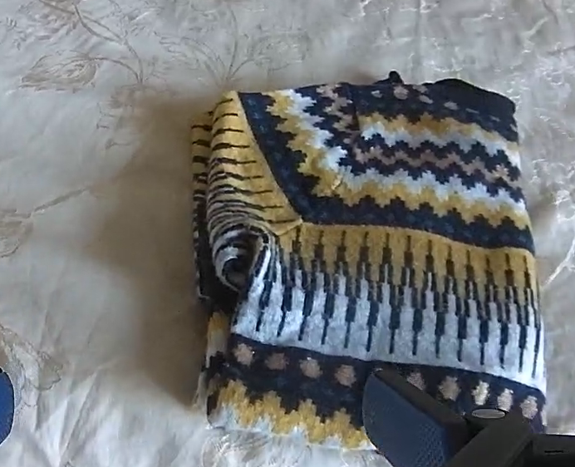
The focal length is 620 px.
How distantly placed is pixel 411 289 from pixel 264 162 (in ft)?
0.404

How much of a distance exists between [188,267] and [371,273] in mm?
107

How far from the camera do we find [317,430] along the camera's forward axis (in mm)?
278

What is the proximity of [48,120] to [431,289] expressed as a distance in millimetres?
283

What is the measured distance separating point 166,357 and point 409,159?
204 mm

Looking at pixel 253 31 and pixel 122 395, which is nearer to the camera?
pixel 122 395

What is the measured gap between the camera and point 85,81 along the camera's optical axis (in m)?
0.440

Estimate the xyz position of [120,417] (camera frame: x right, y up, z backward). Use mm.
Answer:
(-83, -95, -299)

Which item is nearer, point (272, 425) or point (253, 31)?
point (272, 425)

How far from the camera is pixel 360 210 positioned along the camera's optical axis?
0.369 meters

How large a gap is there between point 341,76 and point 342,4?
0.104 m

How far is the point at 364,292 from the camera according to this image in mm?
330

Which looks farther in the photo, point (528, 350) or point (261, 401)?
point (528, 350)

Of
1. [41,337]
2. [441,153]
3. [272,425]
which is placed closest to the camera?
[272,425]

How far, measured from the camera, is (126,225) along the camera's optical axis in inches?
14.78

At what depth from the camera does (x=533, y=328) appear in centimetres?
33.4

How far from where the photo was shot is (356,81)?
1.622 ft

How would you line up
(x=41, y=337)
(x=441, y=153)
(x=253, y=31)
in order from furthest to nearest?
1. (x=253, y=31)
2. (x=441, y=153)
3. (x=41, y=337)

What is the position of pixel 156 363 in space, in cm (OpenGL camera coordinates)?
(-6.8, -6.9, -31.6)

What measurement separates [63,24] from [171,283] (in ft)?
0.868

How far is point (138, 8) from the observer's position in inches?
19.70

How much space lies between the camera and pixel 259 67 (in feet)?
1.589

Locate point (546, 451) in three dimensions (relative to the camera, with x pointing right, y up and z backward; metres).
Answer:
(0.044, -0.036, -0.092)
